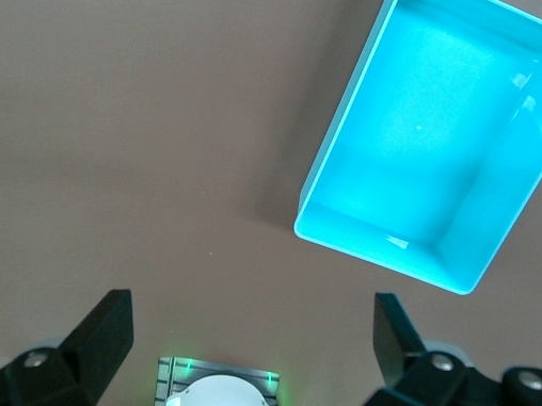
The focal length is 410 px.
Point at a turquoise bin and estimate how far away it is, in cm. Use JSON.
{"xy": [467, 92], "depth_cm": 53.7}
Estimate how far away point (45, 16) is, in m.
0.515
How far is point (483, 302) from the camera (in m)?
0.628
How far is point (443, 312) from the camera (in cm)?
63.3
